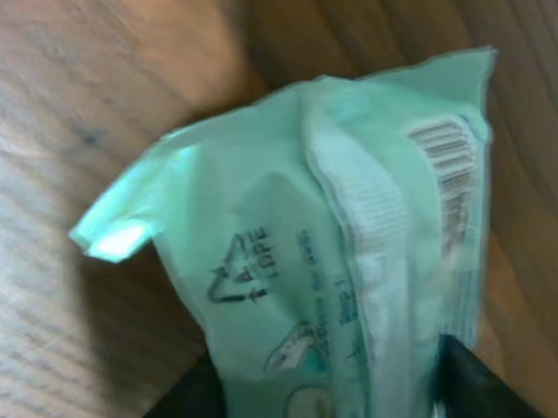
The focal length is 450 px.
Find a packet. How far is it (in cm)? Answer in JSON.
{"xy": [304, 201], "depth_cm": 6.8}
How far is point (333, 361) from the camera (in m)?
0.073
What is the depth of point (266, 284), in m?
0.072
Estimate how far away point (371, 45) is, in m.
0.095
